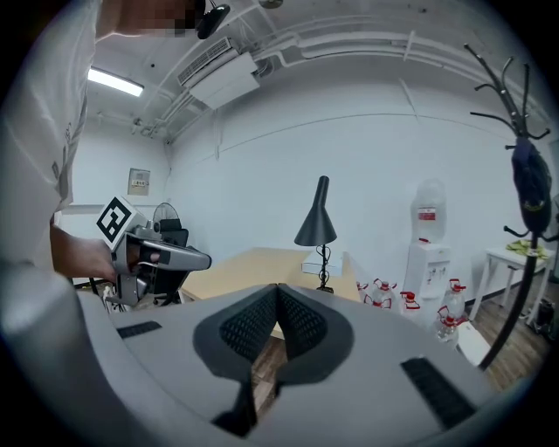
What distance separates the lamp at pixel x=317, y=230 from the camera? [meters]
0.4 m.
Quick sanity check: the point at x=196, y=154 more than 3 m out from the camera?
No.
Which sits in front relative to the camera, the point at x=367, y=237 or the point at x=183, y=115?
The point at x=367, y=237.
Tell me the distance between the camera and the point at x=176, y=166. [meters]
2.4 m.
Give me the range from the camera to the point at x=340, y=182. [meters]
1.2 m.
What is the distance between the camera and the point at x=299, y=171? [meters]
1.3 m.
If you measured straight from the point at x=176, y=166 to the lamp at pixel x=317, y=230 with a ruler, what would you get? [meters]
3.4 m.
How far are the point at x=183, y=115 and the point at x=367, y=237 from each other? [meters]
3.6 m.
